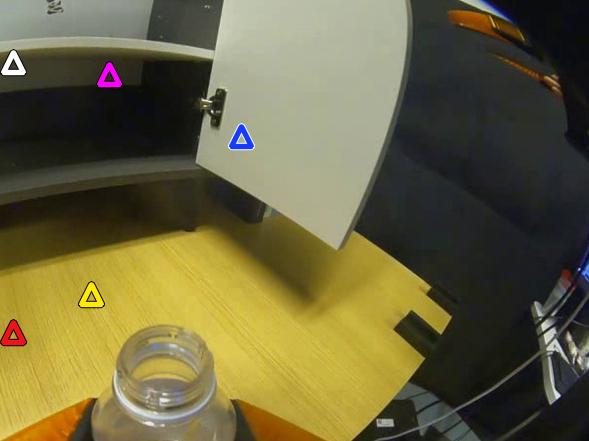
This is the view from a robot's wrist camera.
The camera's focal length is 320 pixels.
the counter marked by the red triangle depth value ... 19 cm.
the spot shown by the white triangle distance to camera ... 30 cm.
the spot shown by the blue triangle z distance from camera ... 35 cm.
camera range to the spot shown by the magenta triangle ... 46 cm.
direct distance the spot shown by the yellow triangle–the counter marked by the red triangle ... 10 cm.
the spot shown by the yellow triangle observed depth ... 27 cm.
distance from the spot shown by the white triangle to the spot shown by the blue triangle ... 41 cm.
